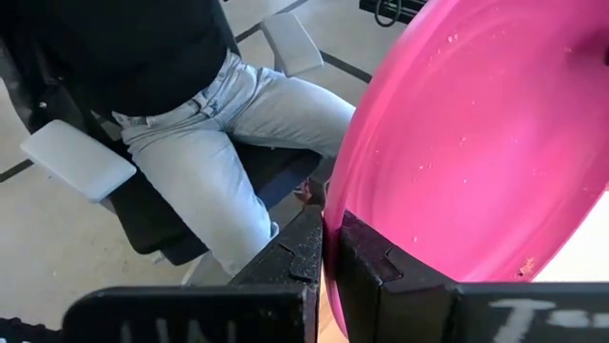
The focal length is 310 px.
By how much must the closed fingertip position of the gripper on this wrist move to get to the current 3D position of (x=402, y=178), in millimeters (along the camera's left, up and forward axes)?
(-28, 16, 13)

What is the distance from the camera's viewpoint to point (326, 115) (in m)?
0.74

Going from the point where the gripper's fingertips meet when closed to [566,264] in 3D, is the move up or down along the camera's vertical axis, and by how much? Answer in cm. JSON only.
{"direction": "down", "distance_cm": 8.3}

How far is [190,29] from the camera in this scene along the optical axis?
0.63 metres

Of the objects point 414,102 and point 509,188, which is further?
point 509,188

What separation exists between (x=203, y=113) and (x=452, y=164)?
0.67 meters

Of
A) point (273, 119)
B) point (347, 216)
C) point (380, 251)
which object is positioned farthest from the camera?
point (273, 119)

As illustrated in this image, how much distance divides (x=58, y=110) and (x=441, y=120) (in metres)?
0.84

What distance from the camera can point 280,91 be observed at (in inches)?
30.22

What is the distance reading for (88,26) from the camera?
538 millimetres

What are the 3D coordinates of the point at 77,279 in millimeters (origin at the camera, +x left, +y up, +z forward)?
(899, -423, 1224)

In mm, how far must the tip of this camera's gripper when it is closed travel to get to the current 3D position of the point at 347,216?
16

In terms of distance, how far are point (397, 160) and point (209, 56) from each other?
66.9 centimetres

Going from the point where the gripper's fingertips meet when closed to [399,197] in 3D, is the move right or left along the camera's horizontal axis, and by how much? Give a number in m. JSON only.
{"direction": "right", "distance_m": 0.028}

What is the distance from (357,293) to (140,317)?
5.2 centimetres

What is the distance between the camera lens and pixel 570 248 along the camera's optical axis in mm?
353

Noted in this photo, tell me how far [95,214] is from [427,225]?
5.242 feet

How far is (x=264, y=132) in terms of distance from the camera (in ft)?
2.58

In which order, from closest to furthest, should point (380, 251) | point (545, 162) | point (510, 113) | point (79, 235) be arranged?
point (380, 251) < point (510, 113) < point (545, 162) < point (79, 235)

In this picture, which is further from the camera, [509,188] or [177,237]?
[177,237]

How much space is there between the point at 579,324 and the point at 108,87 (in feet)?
2.55

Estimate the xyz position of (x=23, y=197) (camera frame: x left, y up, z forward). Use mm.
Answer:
(1339, -117, 1471)

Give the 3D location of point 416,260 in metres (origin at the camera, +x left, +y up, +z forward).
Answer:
(-0.025, -0.019, 0.068)

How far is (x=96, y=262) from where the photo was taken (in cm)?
125.3

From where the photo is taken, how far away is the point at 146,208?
0.71m

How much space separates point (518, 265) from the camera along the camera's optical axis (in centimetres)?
17.6
